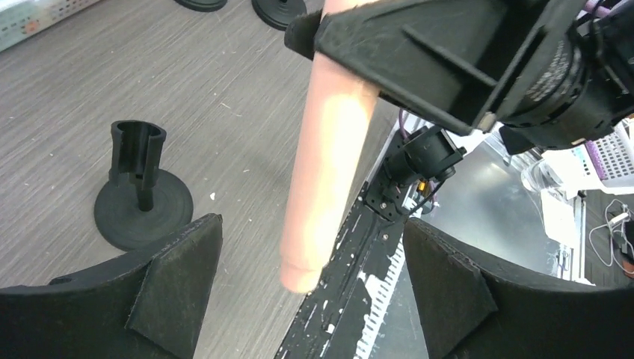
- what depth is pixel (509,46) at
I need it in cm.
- Maybe 13.7 cm.
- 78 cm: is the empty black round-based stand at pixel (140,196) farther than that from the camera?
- no
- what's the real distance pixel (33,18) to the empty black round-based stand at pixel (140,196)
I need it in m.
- My estimate is 0.277 m.
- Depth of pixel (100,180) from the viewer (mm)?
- Pixel (100,180) sits about 405 mm away.
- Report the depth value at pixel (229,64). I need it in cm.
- Looks like 54.7 cm.
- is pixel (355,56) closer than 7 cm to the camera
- no
